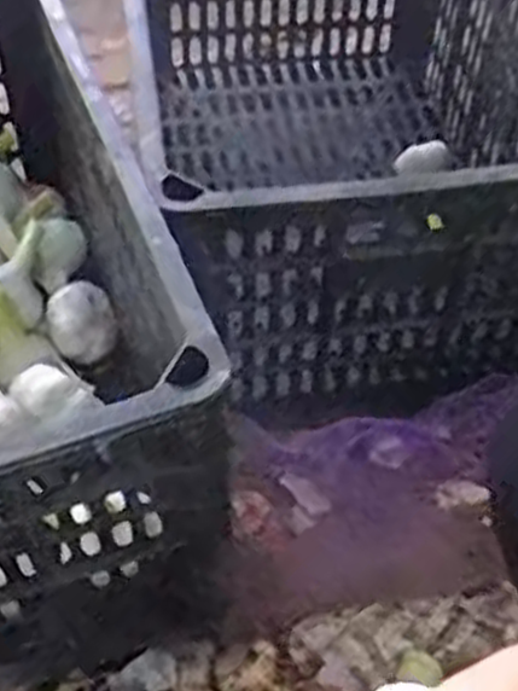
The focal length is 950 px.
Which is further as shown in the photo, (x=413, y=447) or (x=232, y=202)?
(x=413, y=447)

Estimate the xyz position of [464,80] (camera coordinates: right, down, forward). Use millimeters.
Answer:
(187, -241, 871)

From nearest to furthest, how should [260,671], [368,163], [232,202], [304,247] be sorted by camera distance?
[232,202], [304,247], [260,671], [368,163]

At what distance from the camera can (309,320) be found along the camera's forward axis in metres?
0.630

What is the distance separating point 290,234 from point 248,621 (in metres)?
0.280

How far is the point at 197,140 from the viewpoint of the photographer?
0.903 metres

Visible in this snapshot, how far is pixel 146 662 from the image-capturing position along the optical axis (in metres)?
0.644

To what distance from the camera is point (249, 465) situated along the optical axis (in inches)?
25.88

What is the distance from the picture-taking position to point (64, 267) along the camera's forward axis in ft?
2.411

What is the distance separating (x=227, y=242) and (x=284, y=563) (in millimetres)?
250

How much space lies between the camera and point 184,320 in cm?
44.6

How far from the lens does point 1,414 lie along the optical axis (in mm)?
579

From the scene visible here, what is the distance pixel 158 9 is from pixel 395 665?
2.109 feet

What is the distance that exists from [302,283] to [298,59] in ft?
1.562

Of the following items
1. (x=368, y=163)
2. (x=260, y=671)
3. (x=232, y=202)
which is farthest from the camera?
(x=368, y=163)

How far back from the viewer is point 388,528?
0.711 meters

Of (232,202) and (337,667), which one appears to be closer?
(232,202)

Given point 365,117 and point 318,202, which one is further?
point 365,117

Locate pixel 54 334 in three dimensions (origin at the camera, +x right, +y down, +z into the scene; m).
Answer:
(-0.145, -0.008, 0.673)

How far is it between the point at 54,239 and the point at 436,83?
0.435 m

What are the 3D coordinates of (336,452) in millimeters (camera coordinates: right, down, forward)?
(56, 78, 683)

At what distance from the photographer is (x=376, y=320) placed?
648 millimetres

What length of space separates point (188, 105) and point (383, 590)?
0.507 metres
